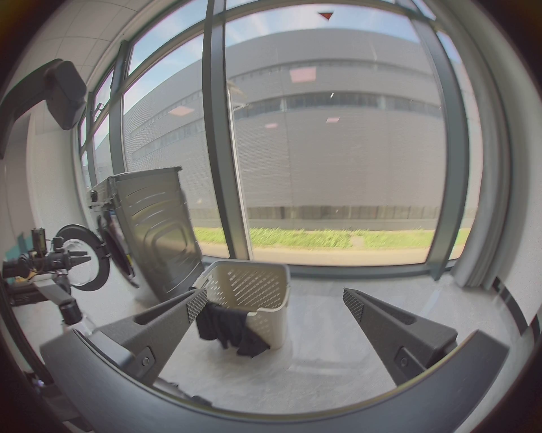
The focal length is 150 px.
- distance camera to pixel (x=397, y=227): 77.9 cm.
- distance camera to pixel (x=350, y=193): 79.4 cm.
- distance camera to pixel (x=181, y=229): 74.2 cm.
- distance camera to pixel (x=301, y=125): 72.1 cm.
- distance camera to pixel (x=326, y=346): 51.7 cm.
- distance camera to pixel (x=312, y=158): 77.6 cm.
